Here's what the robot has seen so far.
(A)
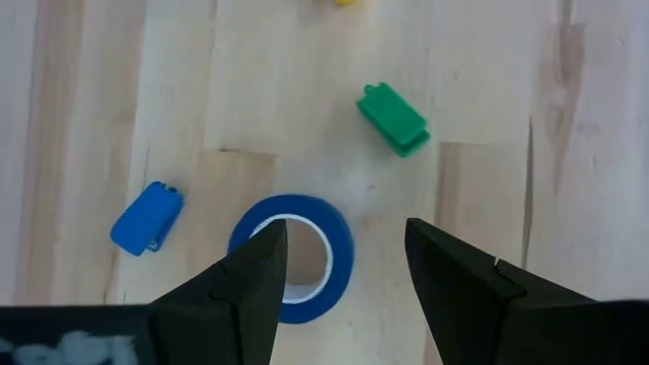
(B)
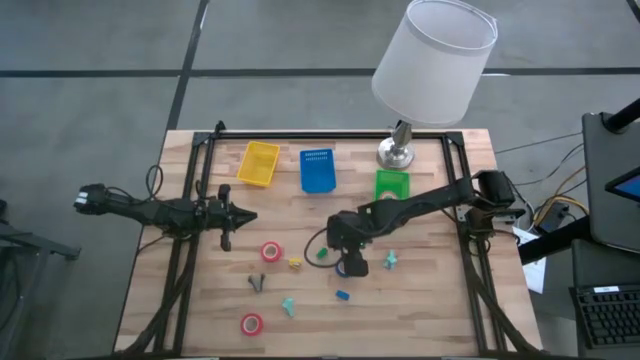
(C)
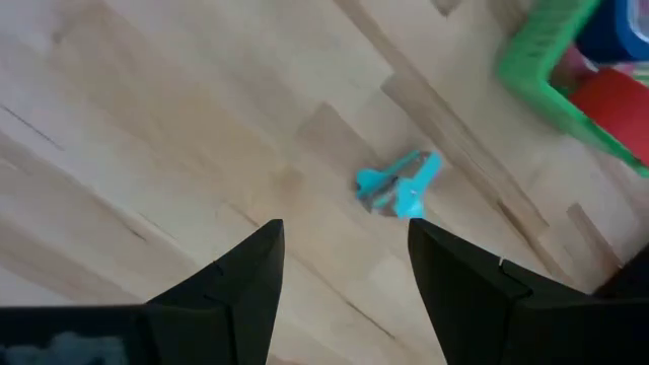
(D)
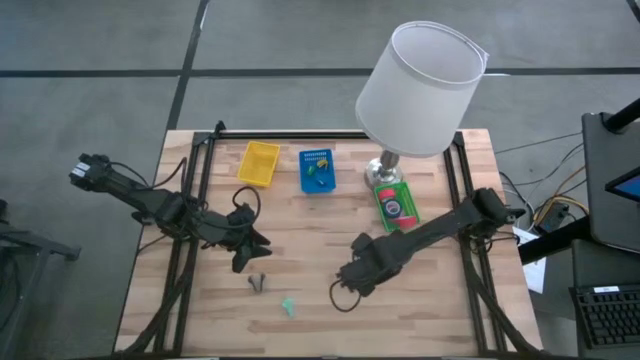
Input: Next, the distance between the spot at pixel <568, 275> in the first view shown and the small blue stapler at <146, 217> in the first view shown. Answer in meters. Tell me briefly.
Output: Close to 0.22 m.
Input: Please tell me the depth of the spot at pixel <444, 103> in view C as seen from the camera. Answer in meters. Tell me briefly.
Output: About 0.22 m.
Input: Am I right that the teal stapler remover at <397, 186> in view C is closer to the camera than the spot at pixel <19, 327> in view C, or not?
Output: No
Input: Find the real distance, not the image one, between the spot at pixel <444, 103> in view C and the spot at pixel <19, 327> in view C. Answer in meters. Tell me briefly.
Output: Estimated: 0.23 m.
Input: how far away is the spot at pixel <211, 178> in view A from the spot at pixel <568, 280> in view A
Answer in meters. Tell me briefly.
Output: Straight line: 0.19 m.
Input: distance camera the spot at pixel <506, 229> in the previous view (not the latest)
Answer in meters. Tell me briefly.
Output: Approximately 0.27 m.
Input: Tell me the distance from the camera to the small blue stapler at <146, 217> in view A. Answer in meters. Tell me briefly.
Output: I'd say 0.18 m.
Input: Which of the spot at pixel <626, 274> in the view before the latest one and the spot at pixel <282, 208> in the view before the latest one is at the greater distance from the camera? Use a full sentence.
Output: The spot at pixel <626, 274> in the view before the latest one is further away.
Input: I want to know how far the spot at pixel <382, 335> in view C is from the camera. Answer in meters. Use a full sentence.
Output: The spot at pixel <382, 335> in view C sits about 0.28 m away.
